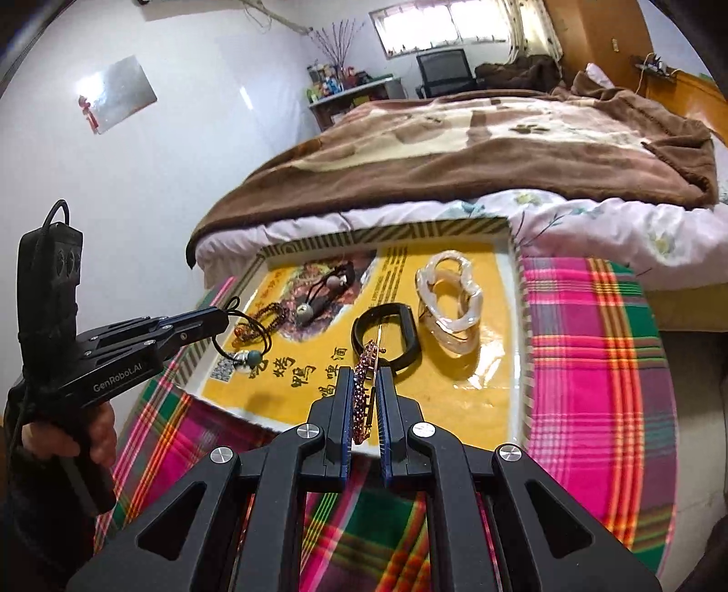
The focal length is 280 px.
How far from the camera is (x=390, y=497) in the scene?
0.149 meters

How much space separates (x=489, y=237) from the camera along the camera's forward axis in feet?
0.860

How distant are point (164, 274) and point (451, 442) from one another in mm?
1505

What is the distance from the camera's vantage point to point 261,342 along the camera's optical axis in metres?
0.287

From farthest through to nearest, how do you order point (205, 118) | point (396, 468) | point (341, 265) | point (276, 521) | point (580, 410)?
point (205, 118) > point (341, 265) > point (580, 410) > point (396, 468) > point (276, 521)

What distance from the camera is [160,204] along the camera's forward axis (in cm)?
108.5

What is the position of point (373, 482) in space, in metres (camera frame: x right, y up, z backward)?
(0.008, -0.117, -0.160)

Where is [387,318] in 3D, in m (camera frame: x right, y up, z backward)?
(0.023, -0.011, -0.249)

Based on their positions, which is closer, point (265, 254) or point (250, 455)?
point (250, 455)

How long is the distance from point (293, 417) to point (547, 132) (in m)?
0.946

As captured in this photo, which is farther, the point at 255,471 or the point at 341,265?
the point at 341,265

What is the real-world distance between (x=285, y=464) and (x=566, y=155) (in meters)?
0.769

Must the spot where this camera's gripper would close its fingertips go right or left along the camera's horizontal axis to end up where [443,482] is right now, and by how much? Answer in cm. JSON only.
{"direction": "right", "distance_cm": 1.9}

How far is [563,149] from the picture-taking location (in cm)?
48.4

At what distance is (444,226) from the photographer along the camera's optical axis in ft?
0.904

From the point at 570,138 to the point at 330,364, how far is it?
2.812ft

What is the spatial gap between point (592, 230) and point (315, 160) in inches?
28.70

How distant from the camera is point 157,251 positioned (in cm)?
111.1

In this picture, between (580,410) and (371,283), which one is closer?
(580,410)

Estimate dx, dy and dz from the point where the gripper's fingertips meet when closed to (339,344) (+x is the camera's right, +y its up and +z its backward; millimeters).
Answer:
(-21, 3, -120)

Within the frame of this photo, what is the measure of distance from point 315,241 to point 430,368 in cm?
22.3

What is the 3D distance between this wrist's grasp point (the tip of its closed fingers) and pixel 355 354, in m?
0.106

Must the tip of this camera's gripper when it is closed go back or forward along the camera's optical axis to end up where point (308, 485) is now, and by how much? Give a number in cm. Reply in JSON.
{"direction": "back", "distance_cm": 6.2}

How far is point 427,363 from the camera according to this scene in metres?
0.206

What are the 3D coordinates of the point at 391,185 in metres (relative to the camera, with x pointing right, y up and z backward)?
(0.064, 0.251, -0.543)

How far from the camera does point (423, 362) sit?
208 mm

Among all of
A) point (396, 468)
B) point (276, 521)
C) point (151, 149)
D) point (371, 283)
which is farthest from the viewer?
point (151, 149)
